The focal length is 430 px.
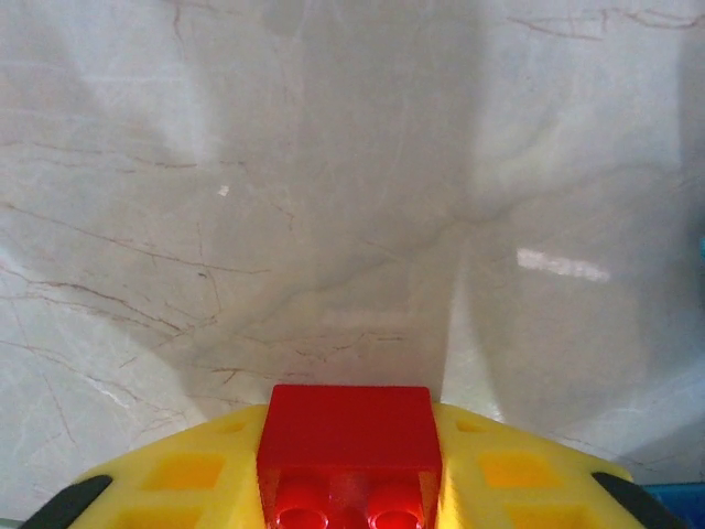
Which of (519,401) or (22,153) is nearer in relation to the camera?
(22,153)

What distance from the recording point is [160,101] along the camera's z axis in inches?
2.46

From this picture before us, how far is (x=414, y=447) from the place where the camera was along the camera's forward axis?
7.4cm

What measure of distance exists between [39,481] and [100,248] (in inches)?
3.03

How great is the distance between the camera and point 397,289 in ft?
0.251

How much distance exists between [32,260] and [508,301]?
0.086 meters

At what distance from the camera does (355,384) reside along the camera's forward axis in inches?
3.48

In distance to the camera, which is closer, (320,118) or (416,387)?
(320,118)

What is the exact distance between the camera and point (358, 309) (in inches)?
3.12

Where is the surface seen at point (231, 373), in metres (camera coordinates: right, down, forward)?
(-0.023, 0.022, 0.088)

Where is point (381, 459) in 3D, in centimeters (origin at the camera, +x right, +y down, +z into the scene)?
(0.6, 3.2, 7.2)

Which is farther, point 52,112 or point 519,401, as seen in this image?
point 519,401

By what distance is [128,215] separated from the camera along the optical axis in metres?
0.072

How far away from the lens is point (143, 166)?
68 mm

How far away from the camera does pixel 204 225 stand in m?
0.072

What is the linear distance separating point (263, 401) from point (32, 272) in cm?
5.0

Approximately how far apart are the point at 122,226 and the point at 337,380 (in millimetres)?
49

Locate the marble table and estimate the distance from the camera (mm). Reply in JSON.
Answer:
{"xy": [331, 197], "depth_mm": 69}
